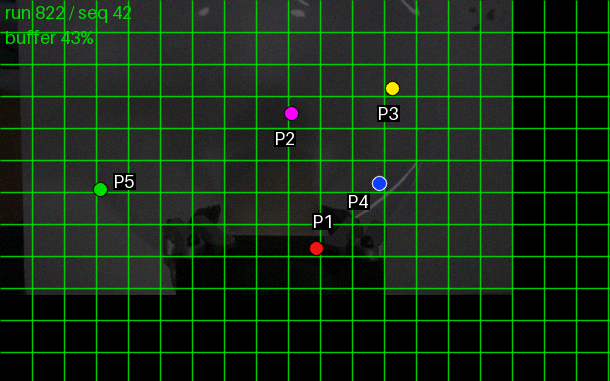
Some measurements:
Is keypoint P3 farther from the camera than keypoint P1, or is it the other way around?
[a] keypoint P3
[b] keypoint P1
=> [a] keypoint P3
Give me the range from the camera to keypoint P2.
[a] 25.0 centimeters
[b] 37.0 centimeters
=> [a] 25.0 centimeters
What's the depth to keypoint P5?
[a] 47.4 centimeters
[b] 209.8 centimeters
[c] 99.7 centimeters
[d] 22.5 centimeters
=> [d] 22.5 centimeters
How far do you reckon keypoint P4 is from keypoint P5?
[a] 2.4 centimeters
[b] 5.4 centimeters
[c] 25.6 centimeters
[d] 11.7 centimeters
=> [c] 25.6 centimeters
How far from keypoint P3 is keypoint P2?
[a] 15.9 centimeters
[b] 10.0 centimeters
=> [b] 10.0 centimeters
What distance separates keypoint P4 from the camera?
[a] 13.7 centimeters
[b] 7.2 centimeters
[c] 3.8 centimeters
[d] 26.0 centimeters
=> [d] 26.0 centimeters
